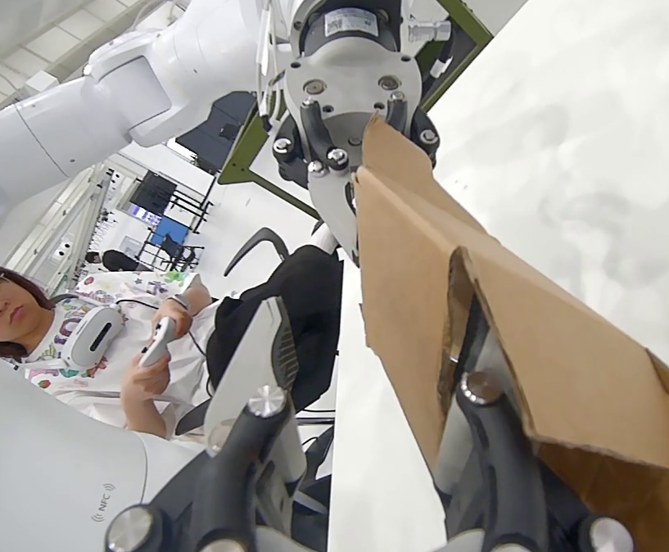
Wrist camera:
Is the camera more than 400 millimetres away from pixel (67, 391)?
yes
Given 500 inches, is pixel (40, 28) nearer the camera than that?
yes
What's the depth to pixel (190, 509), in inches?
The depth is 2.9 inches.
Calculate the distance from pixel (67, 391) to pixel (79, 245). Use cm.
Straight line: 548.0 centimetres.
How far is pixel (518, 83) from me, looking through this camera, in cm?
Somewhere near 41.8 centimetres.
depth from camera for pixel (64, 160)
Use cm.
Around 46.2 centimetres.
